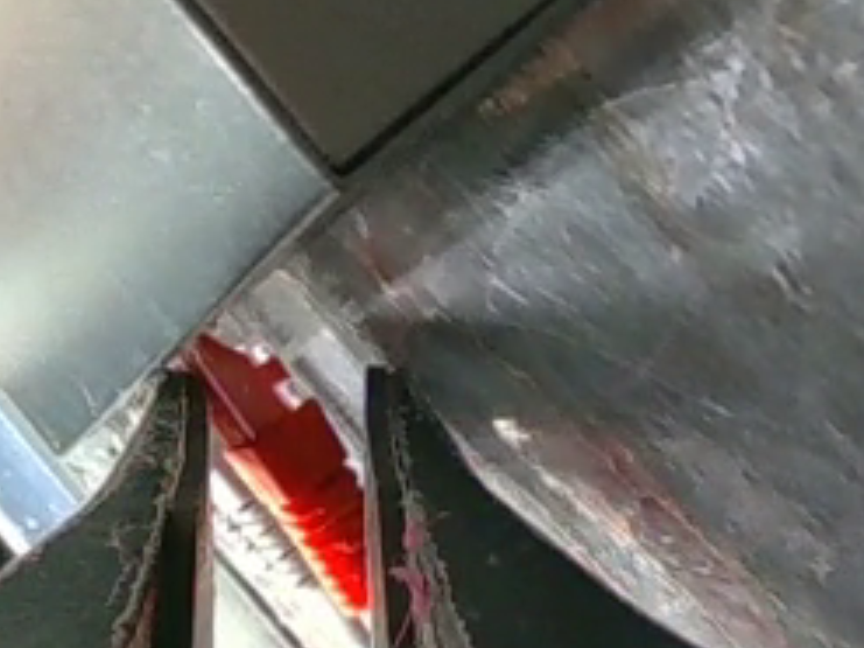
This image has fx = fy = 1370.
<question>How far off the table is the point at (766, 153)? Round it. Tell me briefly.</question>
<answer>Its height is 0 cm.</answer>
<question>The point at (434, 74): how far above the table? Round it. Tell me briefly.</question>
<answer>It's 2 cm up.</answer>
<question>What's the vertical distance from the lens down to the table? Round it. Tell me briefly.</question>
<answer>The camera is at 5 cm.</answer>
